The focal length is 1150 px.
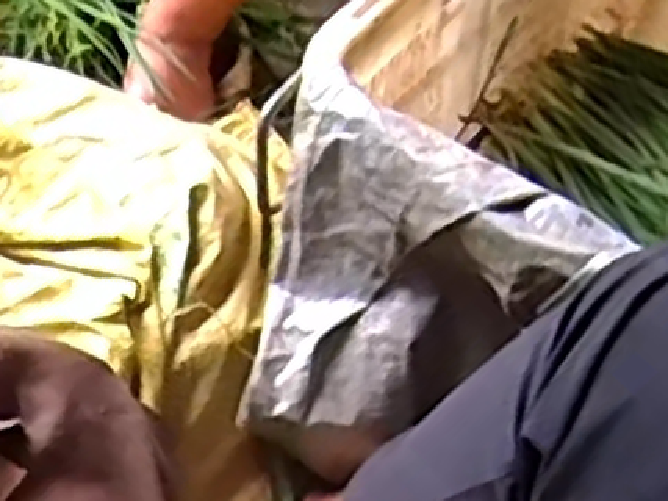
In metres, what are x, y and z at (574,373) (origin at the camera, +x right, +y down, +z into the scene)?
(0.103, 0.053, 0.507)

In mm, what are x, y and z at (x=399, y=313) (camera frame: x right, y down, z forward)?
(40, 40, 725)

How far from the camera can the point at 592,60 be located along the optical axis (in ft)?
3.457

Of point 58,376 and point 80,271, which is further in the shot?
point 80,271

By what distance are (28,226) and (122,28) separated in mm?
409

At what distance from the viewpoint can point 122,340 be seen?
0.705 metres

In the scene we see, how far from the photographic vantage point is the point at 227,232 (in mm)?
798

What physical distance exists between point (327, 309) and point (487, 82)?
33.2cm

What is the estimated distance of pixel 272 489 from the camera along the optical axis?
79.2 centimetres

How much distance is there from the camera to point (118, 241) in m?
0.778

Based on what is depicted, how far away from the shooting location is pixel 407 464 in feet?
2.181

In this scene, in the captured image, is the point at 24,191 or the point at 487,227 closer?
the point at 487,227

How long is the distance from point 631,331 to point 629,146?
508mm

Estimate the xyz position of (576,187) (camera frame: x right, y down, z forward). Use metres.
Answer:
(0.186, -0.049, 0.914)

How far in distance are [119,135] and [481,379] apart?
1.218ft

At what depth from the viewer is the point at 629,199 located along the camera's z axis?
0.911 m

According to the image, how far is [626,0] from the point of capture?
106.7 cm

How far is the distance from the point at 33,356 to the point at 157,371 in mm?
103

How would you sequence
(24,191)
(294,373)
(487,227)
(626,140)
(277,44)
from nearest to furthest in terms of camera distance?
(487,227) < (294,373) < (24,191) < (626,140) < (277,44)

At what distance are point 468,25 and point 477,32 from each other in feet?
0.067

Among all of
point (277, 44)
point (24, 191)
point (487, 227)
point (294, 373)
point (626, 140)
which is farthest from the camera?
point (277, 44)

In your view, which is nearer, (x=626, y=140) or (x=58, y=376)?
(x=58, y=376)

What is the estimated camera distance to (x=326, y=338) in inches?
28.76
